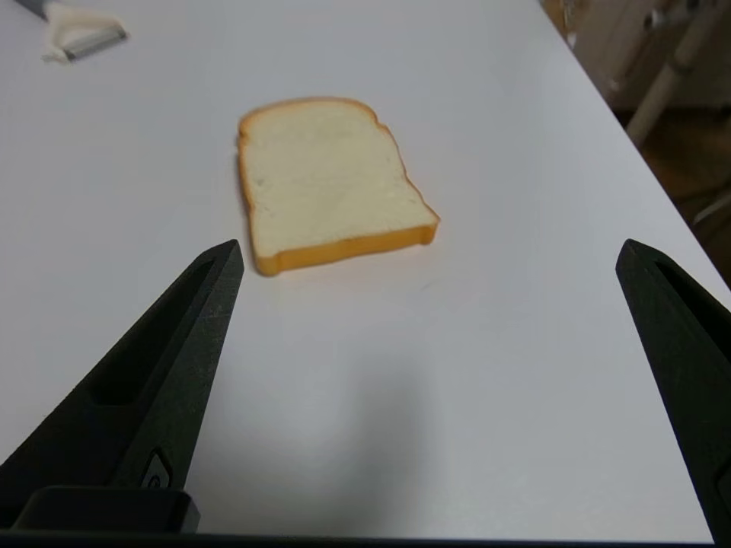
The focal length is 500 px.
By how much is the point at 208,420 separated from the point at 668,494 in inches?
9.18

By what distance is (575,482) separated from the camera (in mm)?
241

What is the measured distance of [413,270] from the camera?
30.7 centimetres

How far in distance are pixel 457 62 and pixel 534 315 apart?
0.26 metres

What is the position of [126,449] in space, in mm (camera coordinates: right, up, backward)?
(-34, -25, -72)

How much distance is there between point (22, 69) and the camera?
0.39 meters

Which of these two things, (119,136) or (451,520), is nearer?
(451,520)

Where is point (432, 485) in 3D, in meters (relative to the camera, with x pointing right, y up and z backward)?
(0.032, -0.102, -0.235)

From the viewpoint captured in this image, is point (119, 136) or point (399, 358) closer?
point (399, 358)

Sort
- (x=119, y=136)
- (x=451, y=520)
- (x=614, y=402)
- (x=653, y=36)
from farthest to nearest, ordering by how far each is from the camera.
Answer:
(x=653, y=36) → (x=119, y=136) → (x=614, y=402) → (x=451, y=520)

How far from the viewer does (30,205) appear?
314 mm

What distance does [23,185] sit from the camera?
323mm

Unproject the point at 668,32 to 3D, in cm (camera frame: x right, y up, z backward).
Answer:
(71.9, 57.3, -114.5)

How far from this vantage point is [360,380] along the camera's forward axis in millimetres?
263

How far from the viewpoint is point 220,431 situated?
0.24 meters

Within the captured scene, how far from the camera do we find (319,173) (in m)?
0.32

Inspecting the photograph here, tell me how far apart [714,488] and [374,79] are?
1.295 ft

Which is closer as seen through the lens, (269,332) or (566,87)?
(269,332)

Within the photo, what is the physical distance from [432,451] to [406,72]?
0.32 meters

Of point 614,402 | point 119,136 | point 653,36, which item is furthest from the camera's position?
point 653,36

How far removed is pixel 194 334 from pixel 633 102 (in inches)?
60.98

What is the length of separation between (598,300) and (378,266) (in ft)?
0.46

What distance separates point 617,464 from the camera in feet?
0.81
